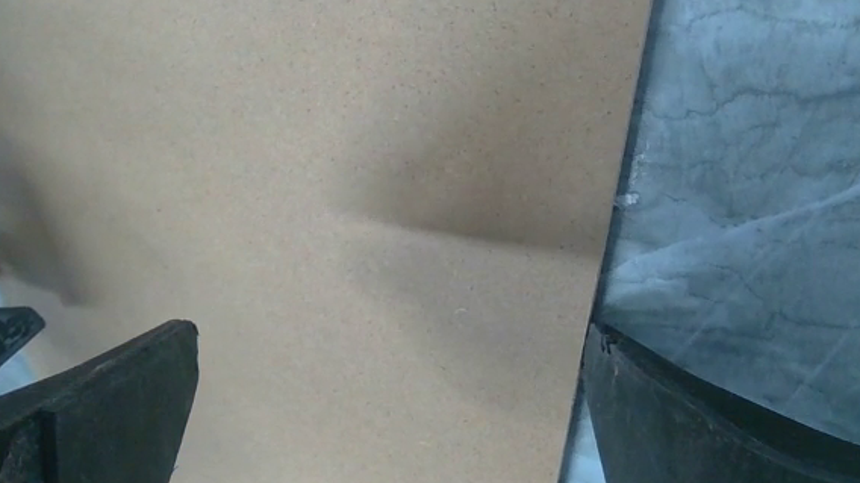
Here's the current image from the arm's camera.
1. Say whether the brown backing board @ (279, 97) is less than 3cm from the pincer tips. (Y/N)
N
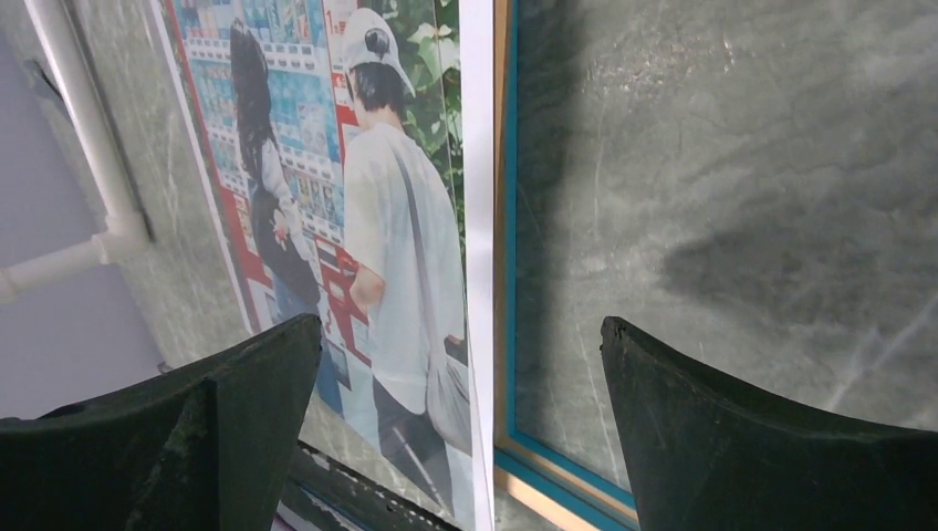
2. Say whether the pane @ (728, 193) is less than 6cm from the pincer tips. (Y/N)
N
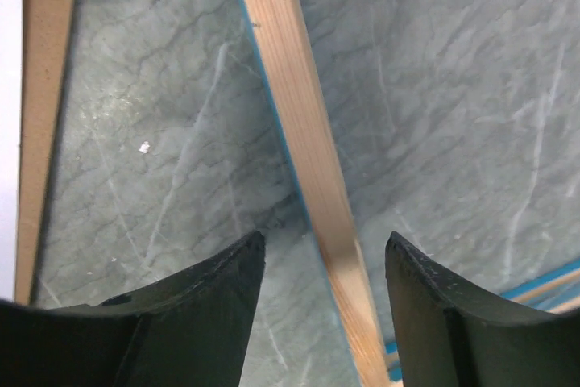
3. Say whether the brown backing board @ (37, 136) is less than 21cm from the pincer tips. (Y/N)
Y
